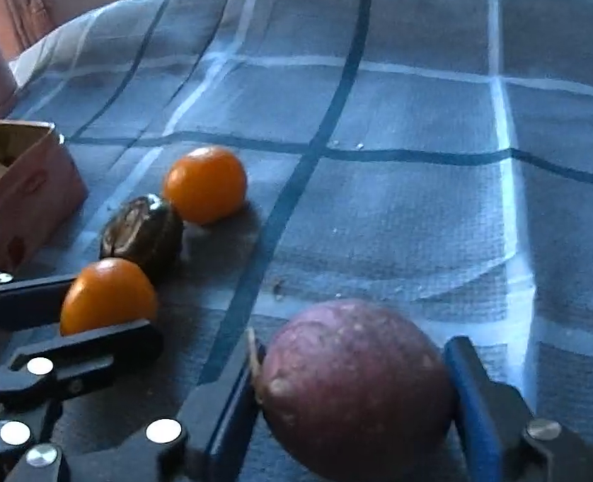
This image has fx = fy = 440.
Of the spot at (187, 369) and the spot at (577, 44), is the latter farther from the camera? Answer yes or no.
yes
need distance the spot at (577, 44) to the spot at (508, 182)
I need it in cm.
17.5 centimetres
From where this photo was taken, how far away is the spot at (195, 71) in cm?
32.6 centimetres
